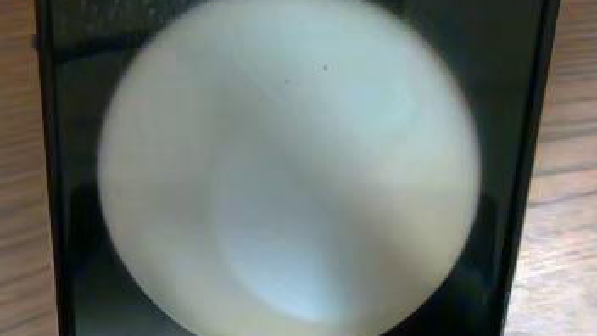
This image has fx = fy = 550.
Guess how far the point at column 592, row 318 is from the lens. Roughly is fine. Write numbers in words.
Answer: Twenty centimetres
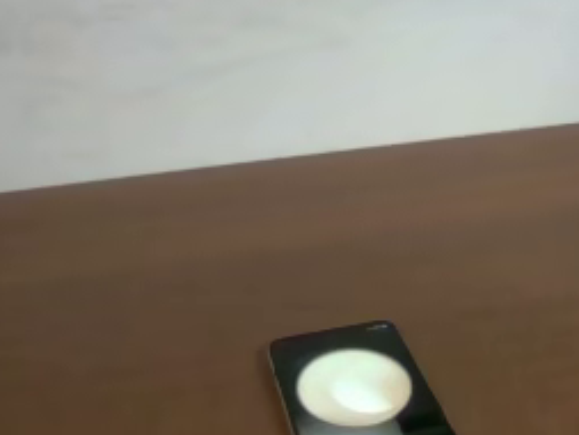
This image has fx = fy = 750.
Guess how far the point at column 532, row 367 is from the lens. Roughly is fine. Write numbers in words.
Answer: Thirty-eight centimetres
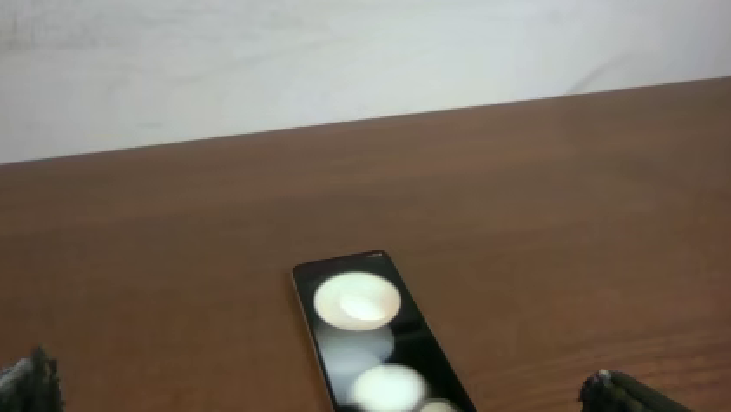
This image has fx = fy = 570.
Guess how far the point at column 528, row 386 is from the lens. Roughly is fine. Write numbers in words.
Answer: Thirty-two centimetres
